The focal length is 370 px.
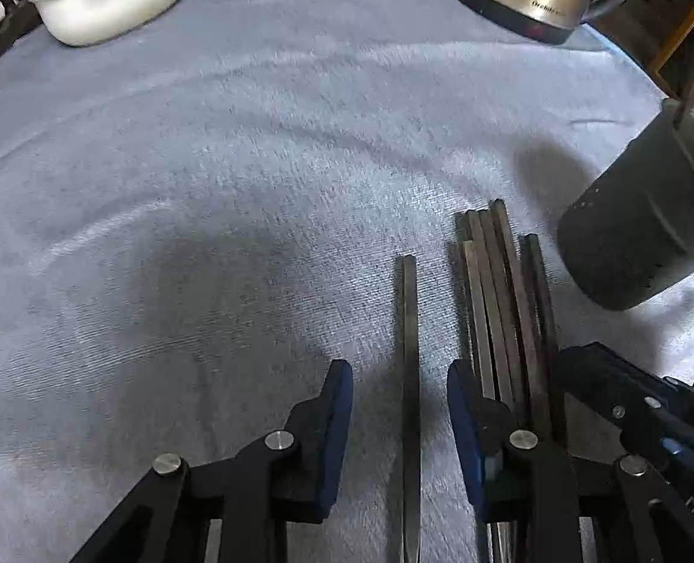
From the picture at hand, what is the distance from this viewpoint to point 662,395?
109mm

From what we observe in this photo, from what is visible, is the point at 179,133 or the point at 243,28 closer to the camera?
the point at 179,133

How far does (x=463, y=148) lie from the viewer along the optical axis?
0.208 meters

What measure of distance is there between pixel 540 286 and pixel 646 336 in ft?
0.295

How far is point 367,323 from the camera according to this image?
15.8cm

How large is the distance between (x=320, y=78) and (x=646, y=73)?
2323 millimetres

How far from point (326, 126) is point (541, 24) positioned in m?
0.284

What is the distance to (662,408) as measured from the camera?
85 mm

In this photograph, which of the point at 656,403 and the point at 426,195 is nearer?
the point at 656,403

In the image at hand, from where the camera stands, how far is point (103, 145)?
18.2cm

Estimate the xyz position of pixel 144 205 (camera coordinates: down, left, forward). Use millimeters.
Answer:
(-38, 105, 169)

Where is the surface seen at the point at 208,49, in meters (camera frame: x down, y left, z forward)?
(-0.169, 0.109, 0.225)

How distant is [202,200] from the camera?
0.173 m

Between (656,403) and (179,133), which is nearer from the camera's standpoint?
(656,403)

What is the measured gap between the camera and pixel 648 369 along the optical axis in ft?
0.528

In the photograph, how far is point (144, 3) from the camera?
216 mm

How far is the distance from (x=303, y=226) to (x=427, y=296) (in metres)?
0.067

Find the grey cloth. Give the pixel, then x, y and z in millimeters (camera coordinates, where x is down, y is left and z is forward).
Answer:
(215, 163), at (-62, 72, 183)
